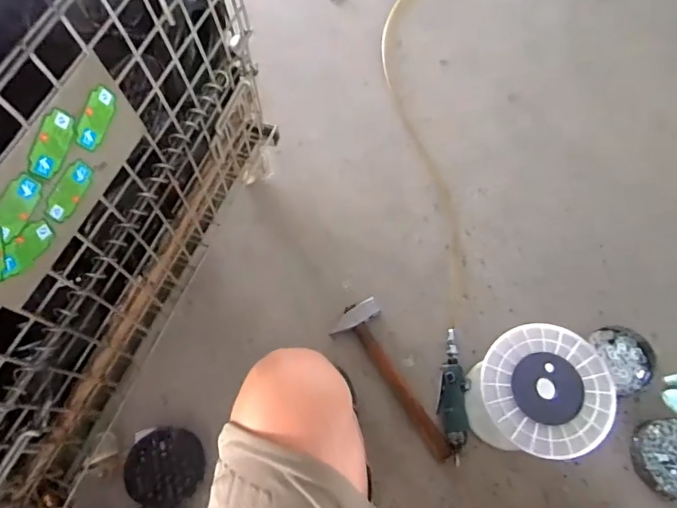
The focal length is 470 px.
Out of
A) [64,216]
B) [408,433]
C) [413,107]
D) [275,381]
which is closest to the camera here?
[275,381]

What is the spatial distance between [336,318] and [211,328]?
25.7 cm

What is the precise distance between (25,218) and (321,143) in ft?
2.550

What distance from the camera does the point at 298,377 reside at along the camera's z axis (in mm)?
433

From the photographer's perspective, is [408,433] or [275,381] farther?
[408,433]

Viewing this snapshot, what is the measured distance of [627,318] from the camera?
94.2 cm

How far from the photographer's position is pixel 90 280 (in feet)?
1.920

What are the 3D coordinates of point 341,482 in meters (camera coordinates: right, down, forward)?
(0.003, 0.212, 0.428)

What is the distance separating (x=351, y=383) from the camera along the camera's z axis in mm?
887

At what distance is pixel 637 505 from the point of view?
2.595 feet

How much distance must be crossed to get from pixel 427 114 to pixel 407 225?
1.007 ft

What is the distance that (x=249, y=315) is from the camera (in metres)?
0.975

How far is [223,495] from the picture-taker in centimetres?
41.4

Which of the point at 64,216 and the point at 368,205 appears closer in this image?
the point at 64,216

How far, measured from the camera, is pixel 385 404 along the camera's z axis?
34.18 inches

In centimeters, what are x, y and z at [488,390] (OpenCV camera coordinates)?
(22.4, 20.3, 68.3)

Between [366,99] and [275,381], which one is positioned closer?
[275,381]

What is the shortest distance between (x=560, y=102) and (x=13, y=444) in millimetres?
1186

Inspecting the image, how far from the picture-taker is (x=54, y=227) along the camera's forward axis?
496 mm

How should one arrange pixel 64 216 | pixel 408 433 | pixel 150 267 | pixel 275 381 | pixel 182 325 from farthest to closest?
pixel 182 325, pixel 408 433, pixel 150 267, pixel 64 216, pixel 275 381

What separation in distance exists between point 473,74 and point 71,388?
3.392ft

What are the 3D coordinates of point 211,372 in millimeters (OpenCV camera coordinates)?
(-251, 237, 927)

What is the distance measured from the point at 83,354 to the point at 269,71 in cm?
80.7
